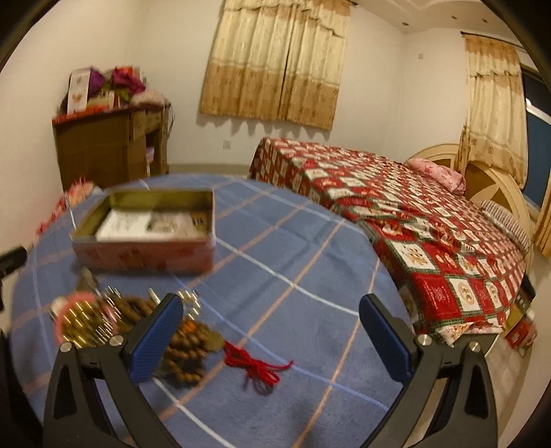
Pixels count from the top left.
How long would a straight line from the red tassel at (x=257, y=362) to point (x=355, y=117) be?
2883 mm

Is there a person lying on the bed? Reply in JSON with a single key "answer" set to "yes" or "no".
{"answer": "no"}

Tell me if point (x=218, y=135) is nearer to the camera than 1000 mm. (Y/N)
N

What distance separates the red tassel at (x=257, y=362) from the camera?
156 mm

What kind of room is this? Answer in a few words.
a bedroom

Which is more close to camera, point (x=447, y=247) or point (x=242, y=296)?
Point (x=242, y=296)

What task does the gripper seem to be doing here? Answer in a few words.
sorting jewellery or trinkets

